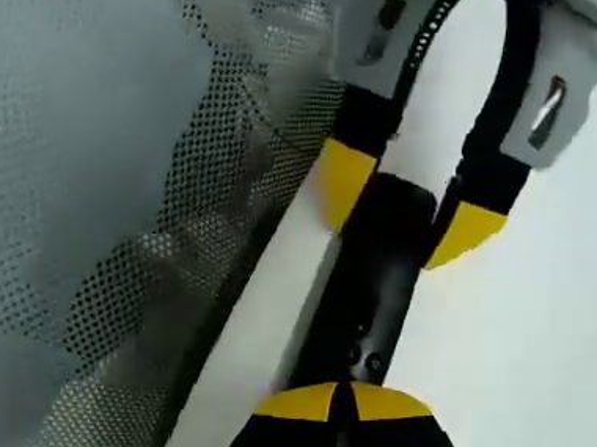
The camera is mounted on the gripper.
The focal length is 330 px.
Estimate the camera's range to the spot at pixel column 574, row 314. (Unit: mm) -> 140 millimeters
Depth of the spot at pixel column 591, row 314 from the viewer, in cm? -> 13.9 centimeters
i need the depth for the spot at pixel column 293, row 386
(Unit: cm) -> 12.7 centimeters
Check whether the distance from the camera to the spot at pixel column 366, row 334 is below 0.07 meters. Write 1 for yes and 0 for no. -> 0
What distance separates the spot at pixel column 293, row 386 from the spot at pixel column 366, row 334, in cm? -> 3.8 centimeters
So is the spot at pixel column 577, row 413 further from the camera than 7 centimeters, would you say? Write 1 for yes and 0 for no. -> 1
